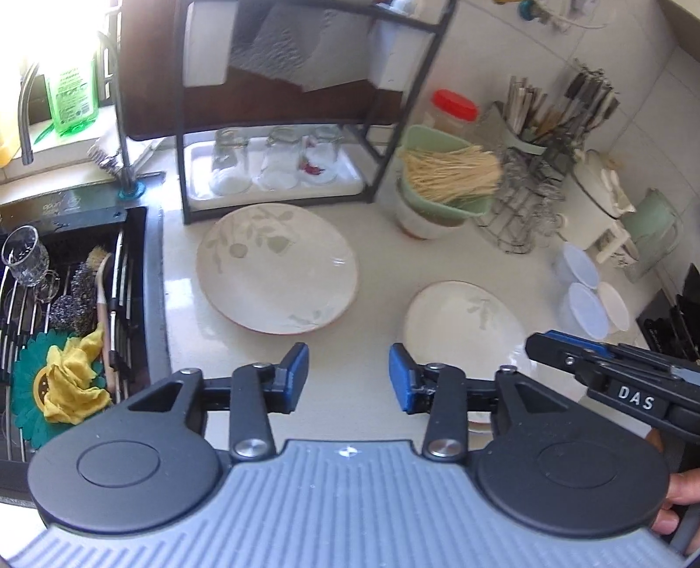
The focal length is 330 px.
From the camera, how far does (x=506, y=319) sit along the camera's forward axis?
0.42m

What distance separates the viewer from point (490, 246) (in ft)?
1.82

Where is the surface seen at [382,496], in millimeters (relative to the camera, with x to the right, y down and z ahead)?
(6, 38, 47)

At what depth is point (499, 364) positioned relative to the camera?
398mm

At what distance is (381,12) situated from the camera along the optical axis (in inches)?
10.48

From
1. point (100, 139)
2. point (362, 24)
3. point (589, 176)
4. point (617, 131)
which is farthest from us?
point (617, 131)

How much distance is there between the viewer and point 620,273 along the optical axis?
27.80 inches

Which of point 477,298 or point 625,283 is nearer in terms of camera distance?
point 477,298

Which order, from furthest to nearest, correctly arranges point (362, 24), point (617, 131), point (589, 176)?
point (617, 131)
point (589, 176)
point (362, 24)

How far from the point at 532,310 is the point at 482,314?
136mm

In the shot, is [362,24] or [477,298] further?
[477,298]

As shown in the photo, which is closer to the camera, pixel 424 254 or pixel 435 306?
pixel 435 306

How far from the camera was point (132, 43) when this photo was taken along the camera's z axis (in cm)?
24.5

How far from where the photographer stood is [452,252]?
0.51 meters

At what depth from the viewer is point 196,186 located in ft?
1.39

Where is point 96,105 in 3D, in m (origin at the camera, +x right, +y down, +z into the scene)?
(-0.439, -0.293, 0.386)

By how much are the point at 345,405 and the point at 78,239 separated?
42.2 cm

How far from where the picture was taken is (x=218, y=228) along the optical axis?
0.37 meters

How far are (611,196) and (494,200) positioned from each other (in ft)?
0.93

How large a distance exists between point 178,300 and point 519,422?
0.35m

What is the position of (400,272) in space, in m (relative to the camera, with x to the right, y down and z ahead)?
(0.070, -0.003, 0.454)

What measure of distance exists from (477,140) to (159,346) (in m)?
0.60

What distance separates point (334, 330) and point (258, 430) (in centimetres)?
30.8
